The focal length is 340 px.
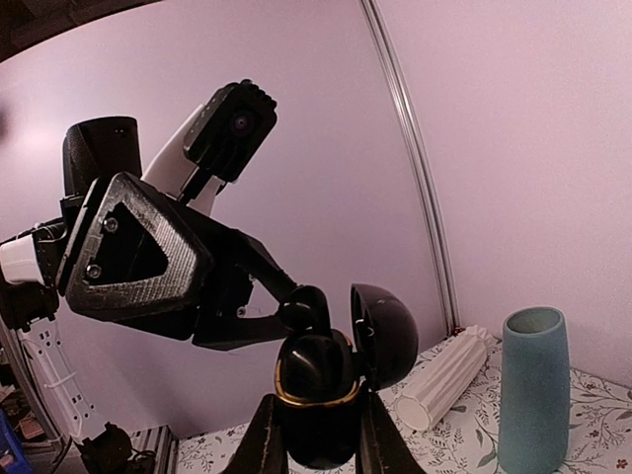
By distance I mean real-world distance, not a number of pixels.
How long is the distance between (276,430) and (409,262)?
2.401 ft

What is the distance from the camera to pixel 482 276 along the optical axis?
666 millimetres

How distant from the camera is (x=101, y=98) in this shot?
1.850 ft

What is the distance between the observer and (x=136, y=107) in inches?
23.15

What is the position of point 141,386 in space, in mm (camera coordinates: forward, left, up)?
(613, 381, -328)

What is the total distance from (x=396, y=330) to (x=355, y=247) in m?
0.65

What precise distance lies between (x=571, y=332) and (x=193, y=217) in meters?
0.61

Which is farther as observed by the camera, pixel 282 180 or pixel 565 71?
pixel 282 180

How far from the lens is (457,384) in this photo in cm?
48.4

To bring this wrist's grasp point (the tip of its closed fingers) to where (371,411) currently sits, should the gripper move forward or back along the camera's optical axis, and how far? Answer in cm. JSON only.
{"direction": "back", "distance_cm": 1.8}

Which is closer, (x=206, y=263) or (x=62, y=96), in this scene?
(x=206, y=263)

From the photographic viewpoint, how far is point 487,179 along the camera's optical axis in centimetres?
58.1

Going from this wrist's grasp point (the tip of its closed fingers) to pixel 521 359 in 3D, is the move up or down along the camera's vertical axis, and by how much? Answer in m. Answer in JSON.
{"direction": "down", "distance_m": 0.075}

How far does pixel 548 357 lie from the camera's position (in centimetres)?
26.8

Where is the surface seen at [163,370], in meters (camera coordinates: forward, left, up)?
(0.626, 0.326, -0.287)

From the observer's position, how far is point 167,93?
1.983 feet

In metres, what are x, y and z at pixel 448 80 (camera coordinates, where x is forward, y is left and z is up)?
(0.591, -0.263, 0.310)

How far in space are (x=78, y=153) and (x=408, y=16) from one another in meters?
0.71

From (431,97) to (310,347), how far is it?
2.329ft

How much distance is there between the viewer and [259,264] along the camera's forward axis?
0.16m

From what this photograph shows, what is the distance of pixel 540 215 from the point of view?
48.0 cm

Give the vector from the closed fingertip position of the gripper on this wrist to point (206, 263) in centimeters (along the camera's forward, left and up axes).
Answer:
(0.6, 3.5, 4.4)

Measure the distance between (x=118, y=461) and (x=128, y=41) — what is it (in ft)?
2.63

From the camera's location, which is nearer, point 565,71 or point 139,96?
point 565,71

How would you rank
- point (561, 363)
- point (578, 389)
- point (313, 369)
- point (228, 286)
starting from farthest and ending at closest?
point (578, 389), point (561, 363), point (228, 286), point (313, 369)

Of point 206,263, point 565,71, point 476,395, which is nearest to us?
point 206,263

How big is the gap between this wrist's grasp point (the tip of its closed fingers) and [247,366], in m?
0.64
